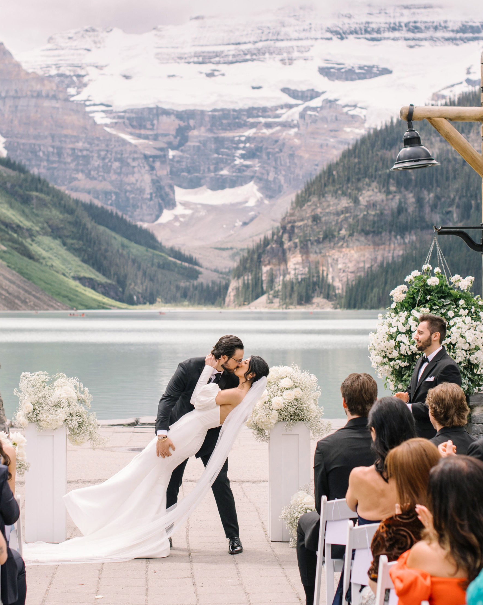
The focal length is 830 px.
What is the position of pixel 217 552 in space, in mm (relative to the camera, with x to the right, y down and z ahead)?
(-195, 2058, 6774)

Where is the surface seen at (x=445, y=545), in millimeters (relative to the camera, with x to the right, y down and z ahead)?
(690, 822, 2815)

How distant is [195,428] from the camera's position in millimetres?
6889

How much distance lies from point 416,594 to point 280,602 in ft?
8.91

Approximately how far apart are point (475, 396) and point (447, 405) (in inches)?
161

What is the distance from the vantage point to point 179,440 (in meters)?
6.89

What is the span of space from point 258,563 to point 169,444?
1.20m

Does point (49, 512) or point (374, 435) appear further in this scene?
point (49, 512)

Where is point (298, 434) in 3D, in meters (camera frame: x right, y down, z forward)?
(0.50, 1.18, 7.40)

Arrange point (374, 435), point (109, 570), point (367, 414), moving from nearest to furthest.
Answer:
point (374, 435) → point (367, 414) → point (109, 570)

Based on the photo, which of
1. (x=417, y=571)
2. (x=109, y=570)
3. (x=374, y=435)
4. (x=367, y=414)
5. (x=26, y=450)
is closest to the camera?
(x=417, y=571)

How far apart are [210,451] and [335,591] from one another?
2.44 m

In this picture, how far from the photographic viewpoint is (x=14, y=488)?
16.9ft

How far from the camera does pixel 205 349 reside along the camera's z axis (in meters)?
52.4

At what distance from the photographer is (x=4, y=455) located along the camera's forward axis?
4.62m

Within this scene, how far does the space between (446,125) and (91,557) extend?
220 inches

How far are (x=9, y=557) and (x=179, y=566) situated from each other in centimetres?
241

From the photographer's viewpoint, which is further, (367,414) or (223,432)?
(223,432)

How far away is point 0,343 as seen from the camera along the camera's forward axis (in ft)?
182

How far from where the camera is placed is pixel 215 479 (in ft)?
22.2

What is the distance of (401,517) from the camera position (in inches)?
137

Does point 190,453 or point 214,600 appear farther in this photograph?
point 190,453

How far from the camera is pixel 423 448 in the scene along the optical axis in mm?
3311
